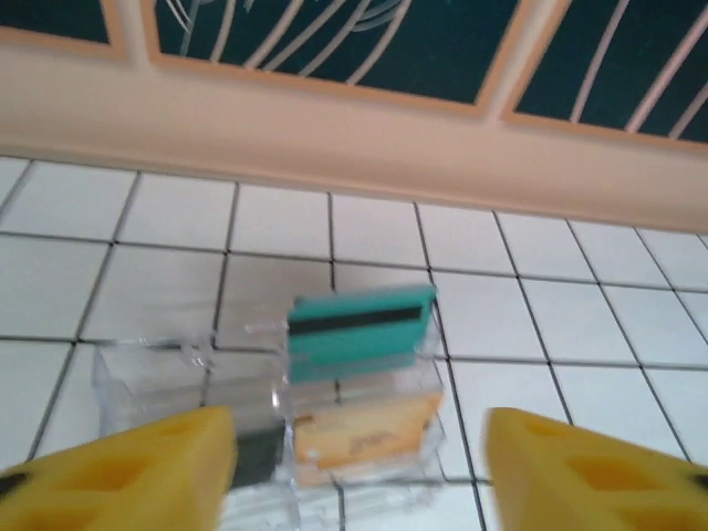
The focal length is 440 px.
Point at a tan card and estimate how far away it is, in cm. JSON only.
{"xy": [365, 434], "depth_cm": 26.5}
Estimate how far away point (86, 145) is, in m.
0.45
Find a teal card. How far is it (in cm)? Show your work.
Pixel: (360, 332)
Edge pixels: (285, 344), (428, 327)
Span in pixels = √((428 − 285)² + (344 − 327)²) = 144 px
Actual span ≈ 9.1 cm
Depth = focal length × actual span / span in pixels = 440 × 9.1 / 144 = 27.8 cm
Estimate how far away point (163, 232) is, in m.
0.41
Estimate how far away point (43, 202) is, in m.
0.40
